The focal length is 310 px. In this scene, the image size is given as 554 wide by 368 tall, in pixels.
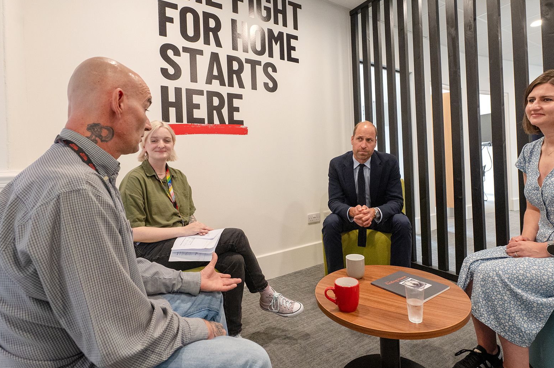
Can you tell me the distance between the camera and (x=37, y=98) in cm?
214

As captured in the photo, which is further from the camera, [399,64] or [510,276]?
[399,64]

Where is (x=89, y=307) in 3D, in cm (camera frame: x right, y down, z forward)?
(-41, 27, 75)

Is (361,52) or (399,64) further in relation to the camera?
(361,52)

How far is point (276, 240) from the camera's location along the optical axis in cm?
311

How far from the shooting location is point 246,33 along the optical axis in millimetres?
2849

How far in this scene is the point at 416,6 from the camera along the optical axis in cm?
277

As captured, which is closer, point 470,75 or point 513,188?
point 470,75

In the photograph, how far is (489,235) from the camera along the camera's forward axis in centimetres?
413

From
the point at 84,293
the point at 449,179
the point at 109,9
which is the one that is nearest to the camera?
the point at 84,293

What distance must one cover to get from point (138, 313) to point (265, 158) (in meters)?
2.28

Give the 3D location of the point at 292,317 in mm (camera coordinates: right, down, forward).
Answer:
(115, 911, 2210)

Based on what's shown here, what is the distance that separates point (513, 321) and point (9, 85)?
2809mm

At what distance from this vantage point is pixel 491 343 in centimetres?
156

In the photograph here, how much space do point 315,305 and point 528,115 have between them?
185cm

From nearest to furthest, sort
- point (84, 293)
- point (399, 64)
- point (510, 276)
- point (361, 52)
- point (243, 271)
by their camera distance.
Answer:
point (84, 293) → point (510, 276) → point (243, 271) → point (399, 64) → point (361, 52)

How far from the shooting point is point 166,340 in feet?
2.85

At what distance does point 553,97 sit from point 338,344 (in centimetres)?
176

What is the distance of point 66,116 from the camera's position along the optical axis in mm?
2241

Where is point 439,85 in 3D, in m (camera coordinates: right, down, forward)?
(1.46, -0.88, 2.66)

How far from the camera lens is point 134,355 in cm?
79

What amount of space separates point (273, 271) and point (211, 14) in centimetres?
239

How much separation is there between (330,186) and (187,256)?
1359 mm
